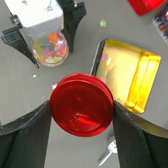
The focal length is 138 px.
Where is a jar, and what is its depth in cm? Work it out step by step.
Pixel: (49, 47)
Edge pixels: (34, 56), (68, 45)
Apparent span = √((68 − 34)² + (56 − 45)²) = 36 px
True span ≈ 6.6 cm
Depth = focal length × true span / apparent span = 138 × 6.6 / 36 = 25.3 cm
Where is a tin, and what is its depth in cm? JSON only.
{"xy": [128, 73], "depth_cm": 41.1}
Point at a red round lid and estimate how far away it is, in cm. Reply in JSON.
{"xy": [82, 104], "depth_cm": 13.0}
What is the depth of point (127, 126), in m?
0.10
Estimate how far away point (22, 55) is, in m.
0.34
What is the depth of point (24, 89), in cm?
35.9
